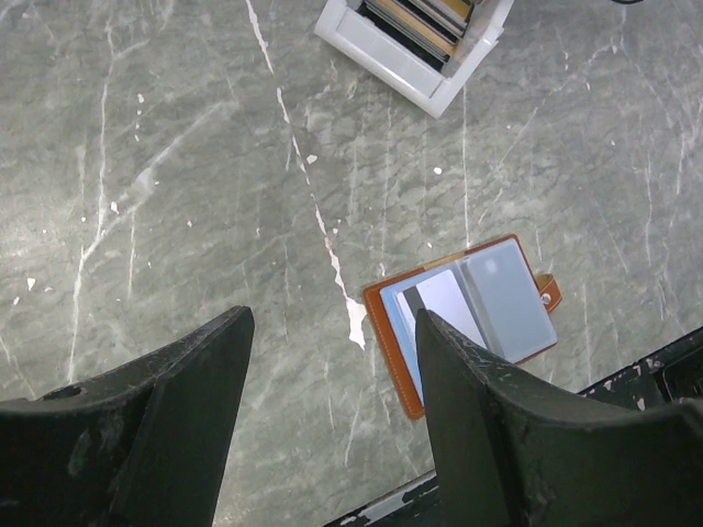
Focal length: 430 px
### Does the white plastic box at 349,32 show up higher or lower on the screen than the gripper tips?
Higher.

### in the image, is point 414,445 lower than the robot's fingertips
Yes.

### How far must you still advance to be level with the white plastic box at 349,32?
27.4 cm forward.

